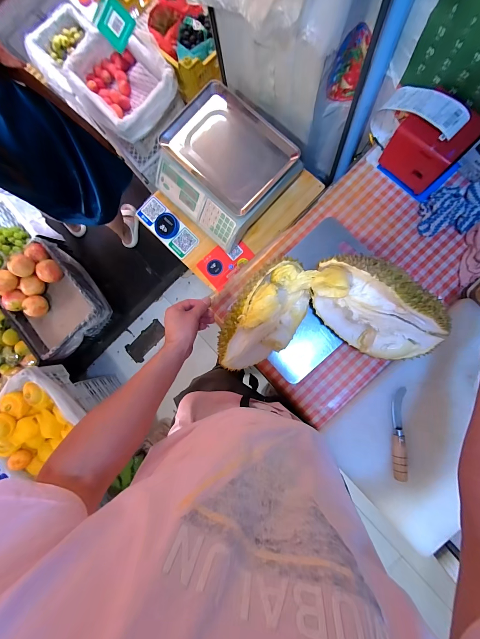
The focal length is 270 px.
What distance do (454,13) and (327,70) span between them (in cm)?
22.7

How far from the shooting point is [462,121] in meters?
0.50

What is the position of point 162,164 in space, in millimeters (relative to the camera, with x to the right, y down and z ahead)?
(-233, -465, 803)

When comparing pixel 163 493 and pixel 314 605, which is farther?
pixel 163 493

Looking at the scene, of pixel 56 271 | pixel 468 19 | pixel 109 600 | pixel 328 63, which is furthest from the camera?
pixel 56 271

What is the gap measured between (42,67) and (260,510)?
191.1 cm

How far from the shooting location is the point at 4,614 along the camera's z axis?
0.16 metres

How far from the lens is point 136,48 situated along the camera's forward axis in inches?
39.08

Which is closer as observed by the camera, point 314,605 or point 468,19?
point 314,605

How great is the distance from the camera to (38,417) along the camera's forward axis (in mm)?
1122

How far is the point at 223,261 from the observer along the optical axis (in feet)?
2.74

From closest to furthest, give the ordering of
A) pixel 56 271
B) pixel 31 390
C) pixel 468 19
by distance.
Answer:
pixel 468 19, pixel 31 390, pixel 56 271

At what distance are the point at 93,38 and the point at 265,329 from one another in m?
1.34

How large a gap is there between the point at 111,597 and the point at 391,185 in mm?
802

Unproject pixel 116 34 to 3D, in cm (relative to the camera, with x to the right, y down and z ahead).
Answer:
(-46.3, -107.1, 100.6)

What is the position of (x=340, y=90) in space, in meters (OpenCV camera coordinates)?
(0.257, -0.589, 0.687)

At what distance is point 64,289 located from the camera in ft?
4.35

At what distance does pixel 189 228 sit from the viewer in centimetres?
86.1

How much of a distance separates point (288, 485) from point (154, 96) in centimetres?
125.1

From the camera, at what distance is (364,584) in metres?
0.22

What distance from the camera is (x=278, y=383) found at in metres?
0.61

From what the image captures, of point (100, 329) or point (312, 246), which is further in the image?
point (100, 329)

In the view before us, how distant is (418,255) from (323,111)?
1.550 ft
